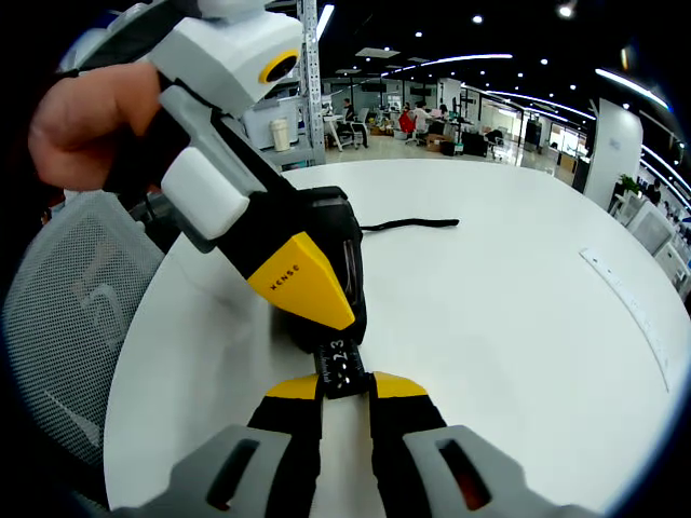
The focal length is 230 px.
Tell me how far into the scene the spot at pixel [490, 152] sits, measured from the camera. No need to be exact.
Answer:
About 3688 millimetres.
What depth would a depth sensor at the camera report for the spot at pixel [375, 179]? No need to be exact.
Answer:
About 396 millimetres.
Could you work out the distance between the spot at pixel [375, 179] and the spot at pixel [202, 387]? No need to be exact.
Answer:
About 399 millimetres.
How far is the spot at pixel [361, 167] to the spot at pixel [274, 297]? No need to be exact.
Answer:
About 448 millimetres.
The spot at pixel [274, 297] is how far from the camera? No need to be exact.
Answer:
About 87 millimetres.
How much farther than the spot at pixel [193, 363] is the spot at pixel [361, 167] from the camera? No need to be exact.
Answer:
About 339 millimetres.
